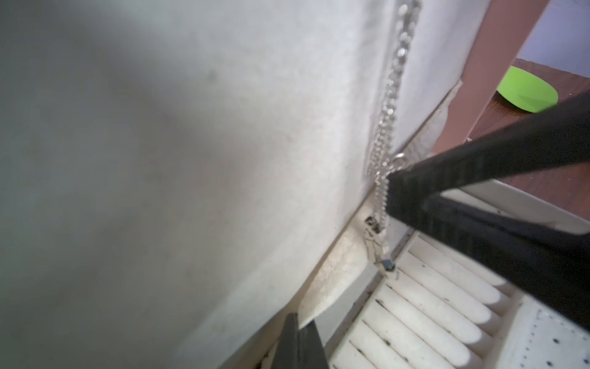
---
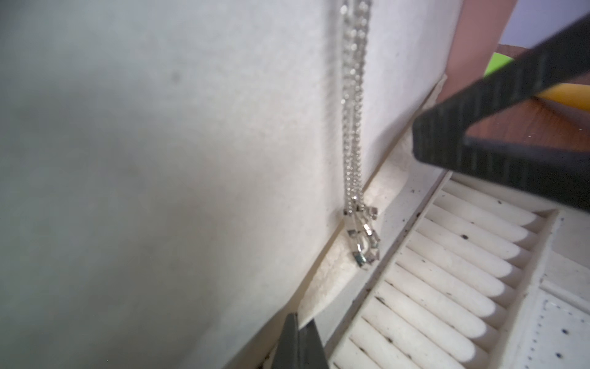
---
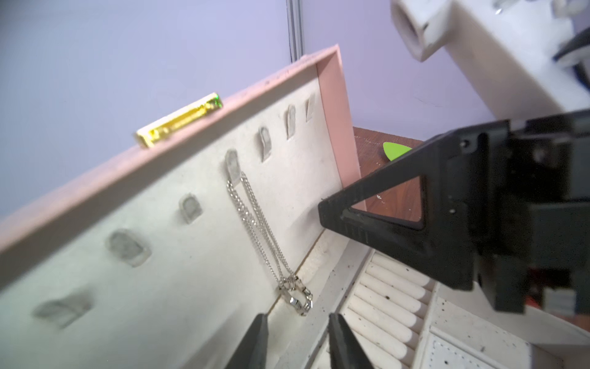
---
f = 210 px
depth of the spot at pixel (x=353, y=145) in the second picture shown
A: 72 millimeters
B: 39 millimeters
A: 72 millimeters
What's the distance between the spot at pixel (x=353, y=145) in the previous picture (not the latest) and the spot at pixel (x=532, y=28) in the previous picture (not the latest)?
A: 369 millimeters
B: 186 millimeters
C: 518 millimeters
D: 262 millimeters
C: 518 millimeters
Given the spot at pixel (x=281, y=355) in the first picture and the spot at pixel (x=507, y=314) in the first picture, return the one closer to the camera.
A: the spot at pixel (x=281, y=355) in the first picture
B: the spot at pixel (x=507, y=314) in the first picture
A: the spot at pixel (x=281, y=355) in the first picture
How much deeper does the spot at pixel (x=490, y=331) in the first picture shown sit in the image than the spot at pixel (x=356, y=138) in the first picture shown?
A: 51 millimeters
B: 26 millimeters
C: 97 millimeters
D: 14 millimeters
C: 97 millimeters
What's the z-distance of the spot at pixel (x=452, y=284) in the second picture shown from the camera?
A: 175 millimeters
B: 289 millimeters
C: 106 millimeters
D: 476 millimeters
A: 175 millimeters
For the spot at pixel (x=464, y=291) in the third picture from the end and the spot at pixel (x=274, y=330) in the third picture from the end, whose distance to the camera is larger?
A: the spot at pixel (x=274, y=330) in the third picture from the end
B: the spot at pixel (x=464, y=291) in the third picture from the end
B: the spot at pixel (x=464, y=291) in the third picture from the end
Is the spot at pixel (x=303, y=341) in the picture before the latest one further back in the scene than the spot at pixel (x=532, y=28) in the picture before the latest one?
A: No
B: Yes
A: No
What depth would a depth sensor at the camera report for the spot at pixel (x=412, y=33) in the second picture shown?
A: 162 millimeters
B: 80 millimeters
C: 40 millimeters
B: 80 millimeters
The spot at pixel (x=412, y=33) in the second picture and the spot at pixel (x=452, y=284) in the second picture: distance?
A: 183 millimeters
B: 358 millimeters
A: 183 millimeters
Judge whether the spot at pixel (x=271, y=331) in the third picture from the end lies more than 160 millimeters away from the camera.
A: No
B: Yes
A: No
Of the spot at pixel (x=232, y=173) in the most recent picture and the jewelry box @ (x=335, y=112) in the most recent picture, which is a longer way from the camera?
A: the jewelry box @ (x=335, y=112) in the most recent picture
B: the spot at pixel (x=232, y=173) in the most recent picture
A: the jewelry box @ (x=335, y=112) in the most recent picture
